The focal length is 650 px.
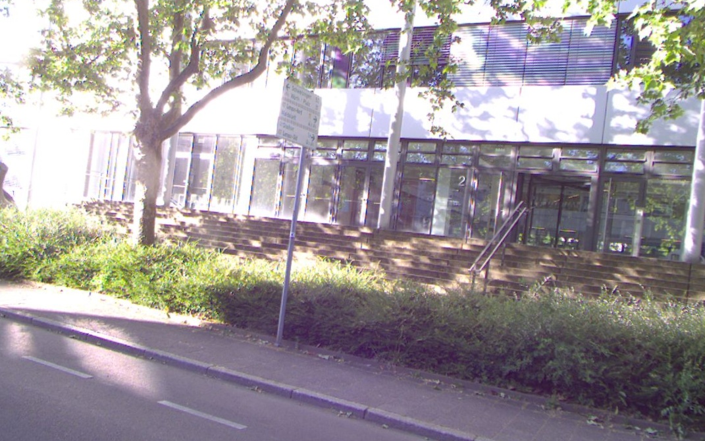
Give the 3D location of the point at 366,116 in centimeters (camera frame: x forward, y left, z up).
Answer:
(2348, -43, 356)

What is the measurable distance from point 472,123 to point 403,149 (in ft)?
8.32

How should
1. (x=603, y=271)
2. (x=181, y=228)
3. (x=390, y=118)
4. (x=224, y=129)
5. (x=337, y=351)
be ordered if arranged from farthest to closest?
(x=224, y=129) → (x=390, y=118) → (x=181, y=228) → (x=603, y=271) → (x=337, y=351)

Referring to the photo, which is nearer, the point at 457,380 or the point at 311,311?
the point at 457,380

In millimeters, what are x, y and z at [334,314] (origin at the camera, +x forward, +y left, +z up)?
(9311, 268, -1298)

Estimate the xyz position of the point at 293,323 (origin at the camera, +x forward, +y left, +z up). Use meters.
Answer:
(9.41, 0.87, -1.44)

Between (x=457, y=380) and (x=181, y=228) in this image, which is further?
(x=181, y=228)

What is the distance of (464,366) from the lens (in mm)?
8336

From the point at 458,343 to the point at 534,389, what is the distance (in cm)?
102

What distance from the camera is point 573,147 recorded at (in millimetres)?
20653

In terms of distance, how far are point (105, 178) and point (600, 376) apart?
22272 millimetres

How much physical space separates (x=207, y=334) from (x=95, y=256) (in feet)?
12.5

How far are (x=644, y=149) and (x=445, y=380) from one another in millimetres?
14173

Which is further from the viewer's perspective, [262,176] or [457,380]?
[262,176]

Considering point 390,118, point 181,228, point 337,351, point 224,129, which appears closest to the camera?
point 337,351

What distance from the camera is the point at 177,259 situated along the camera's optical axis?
1165cm

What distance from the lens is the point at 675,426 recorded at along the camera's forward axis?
7185mm

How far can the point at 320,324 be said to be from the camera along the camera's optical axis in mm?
9199

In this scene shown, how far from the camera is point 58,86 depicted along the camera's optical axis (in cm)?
1193

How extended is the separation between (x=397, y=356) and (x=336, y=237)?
9744 mm

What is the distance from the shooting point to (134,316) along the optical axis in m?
10.0

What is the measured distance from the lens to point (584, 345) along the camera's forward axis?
25.8ft

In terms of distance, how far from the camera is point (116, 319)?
31.8ft
